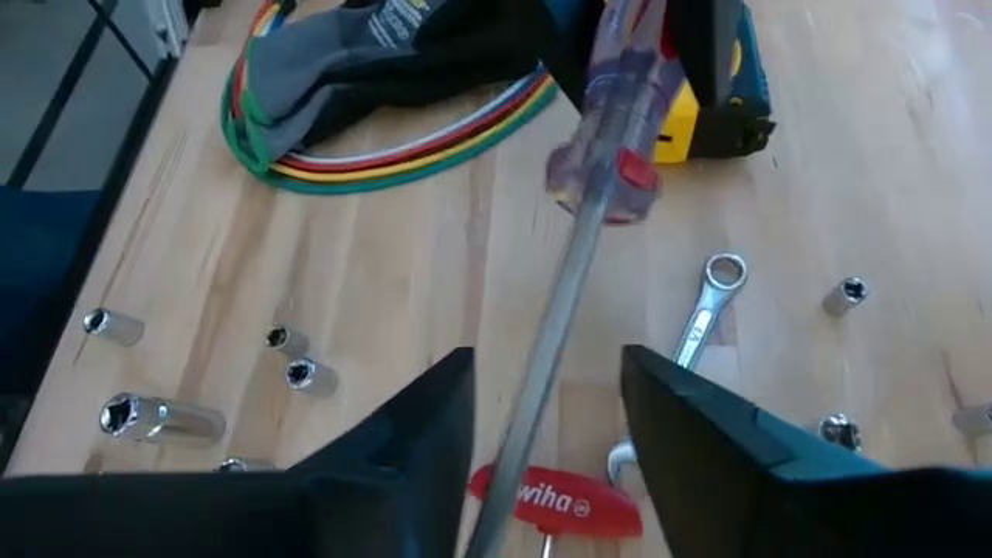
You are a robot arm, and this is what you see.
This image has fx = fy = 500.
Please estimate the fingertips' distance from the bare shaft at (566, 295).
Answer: 2.0 centimeters
